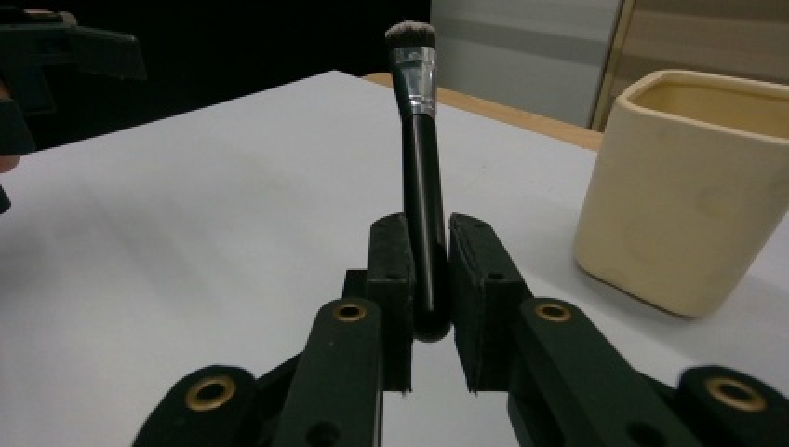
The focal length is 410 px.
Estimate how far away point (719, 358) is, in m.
0.202
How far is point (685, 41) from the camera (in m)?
1.136
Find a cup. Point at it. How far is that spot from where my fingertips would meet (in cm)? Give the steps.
Where the fingertips would meet: pixel (425, 246), depth ~ 11.2 cm
Cup: pixel (685, 202), depth ~ 18.7 cm
Forward = object depth - fingertip depth = 18.7 - 11.2 = 7.5 cm
Right of the fingertips ~ 12.7 cm
Down from the fingertips ~ -1.6 cm
Distance = sqrt(forward**2 + right**2 + down**2) = sqrt(7.5**2 + 12.7**2 + (-1.6)**2) = 14.8 cm
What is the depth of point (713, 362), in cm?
20.0
